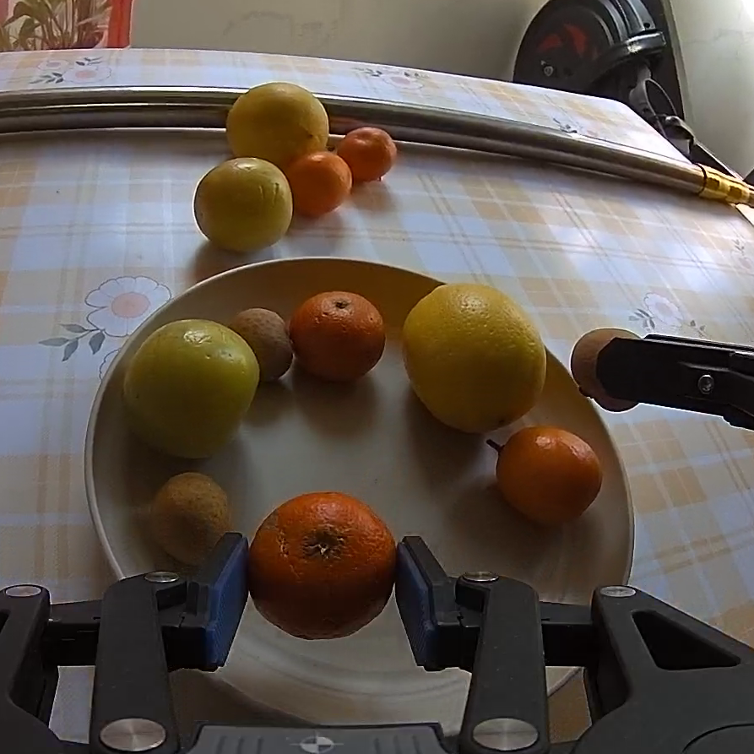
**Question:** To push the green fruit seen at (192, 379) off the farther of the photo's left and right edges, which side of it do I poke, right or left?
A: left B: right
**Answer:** A

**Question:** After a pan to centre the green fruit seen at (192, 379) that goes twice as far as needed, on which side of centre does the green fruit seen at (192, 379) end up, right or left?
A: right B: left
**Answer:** A

